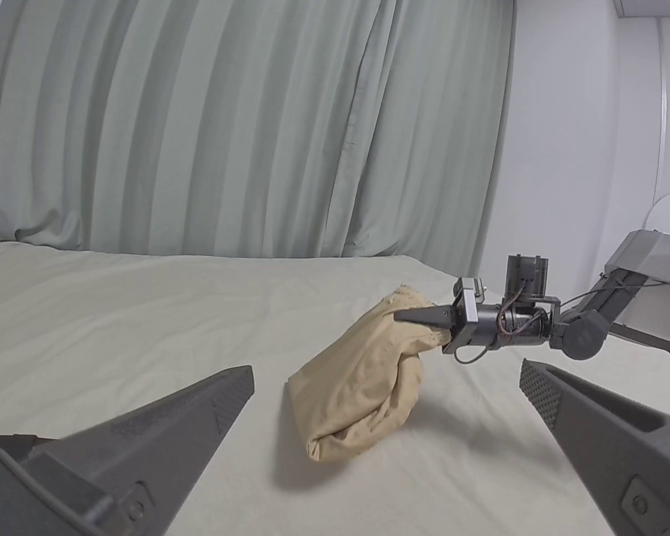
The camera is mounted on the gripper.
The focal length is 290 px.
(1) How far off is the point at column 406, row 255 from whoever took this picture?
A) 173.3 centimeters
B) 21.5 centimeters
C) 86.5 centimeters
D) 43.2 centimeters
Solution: A)
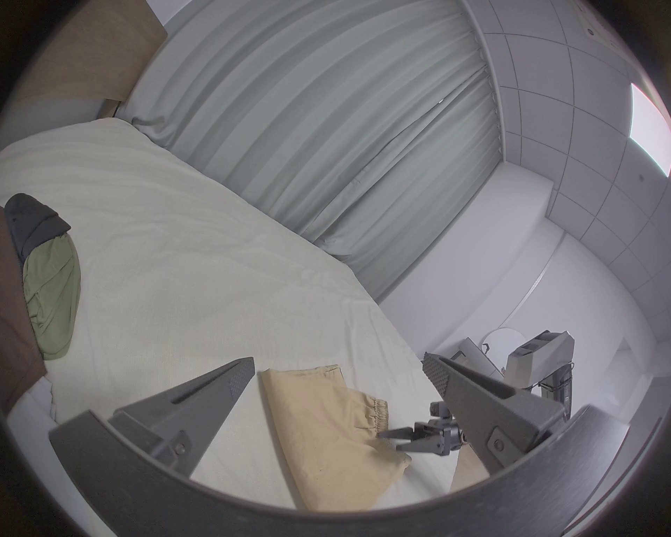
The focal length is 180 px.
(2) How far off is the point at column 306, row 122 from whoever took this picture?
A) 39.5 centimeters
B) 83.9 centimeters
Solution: B)
